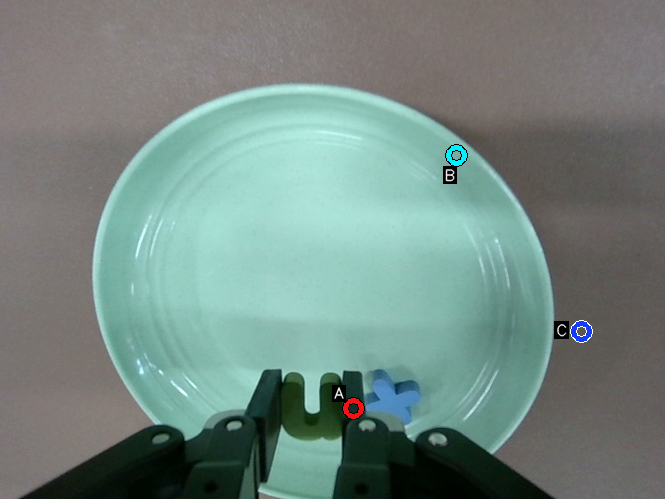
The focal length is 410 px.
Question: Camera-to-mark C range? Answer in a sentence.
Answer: The range from the camera to mark C is 18.6 cm.

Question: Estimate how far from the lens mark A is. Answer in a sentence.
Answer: Relative to the camera, mark A sits at a depth of 13.1 cm.

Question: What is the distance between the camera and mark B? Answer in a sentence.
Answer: Relative to the camera, mark B sits at a depth of 14.6 cm.

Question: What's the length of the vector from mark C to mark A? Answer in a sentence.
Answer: The estimated distance from mark A to mark C is 12.2 cm.

